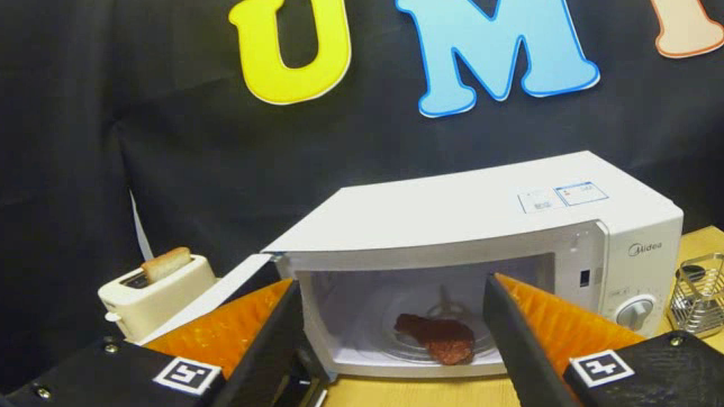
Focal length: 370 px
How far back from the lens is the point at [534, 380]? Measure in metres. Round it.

roughly 0.09 m

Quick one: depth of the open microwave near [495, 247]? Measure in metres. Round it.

roughly 0.27 m

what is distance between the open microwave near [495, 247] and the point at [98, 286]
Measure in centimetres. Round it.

roughly 93 cm

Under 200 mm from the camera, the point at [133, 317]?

nope

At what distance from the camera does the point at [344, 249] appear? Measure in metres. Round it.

roughly 0.30 m

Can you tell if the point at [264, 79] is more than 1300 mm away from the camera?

nope

